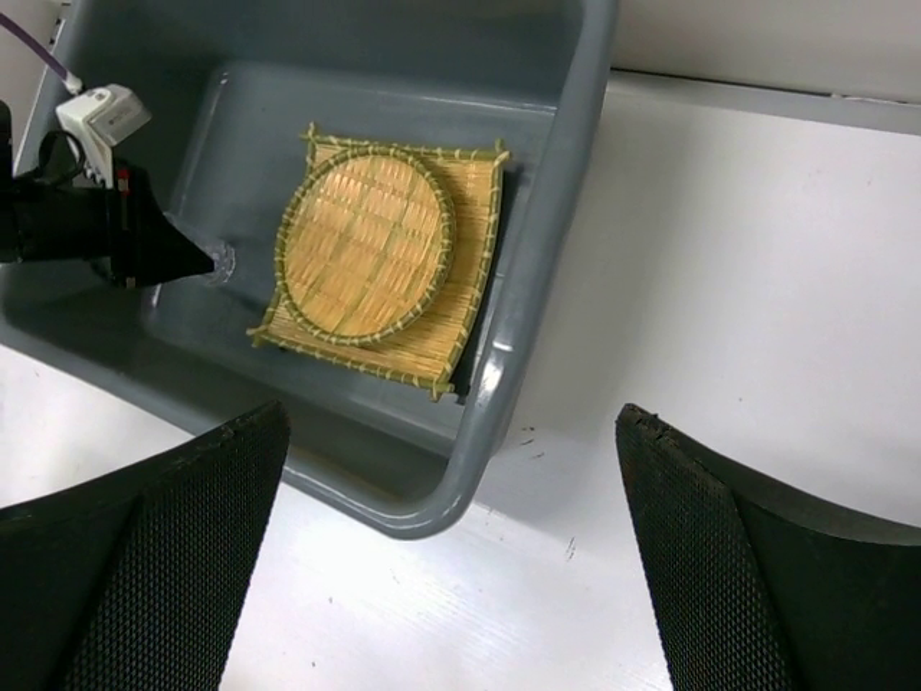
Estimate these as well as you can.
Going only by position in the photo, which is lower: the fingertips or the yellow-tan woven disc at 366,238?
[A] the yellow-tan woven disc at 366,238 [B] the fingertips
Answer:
[B]
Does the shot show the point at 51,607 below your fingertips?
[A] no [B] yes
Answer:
[B]
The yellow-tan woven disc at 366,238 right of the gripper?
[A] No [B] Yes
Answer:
[A]
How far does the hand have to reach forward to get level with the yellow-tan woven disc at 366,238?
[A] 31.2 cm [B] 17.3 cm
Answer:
[A]
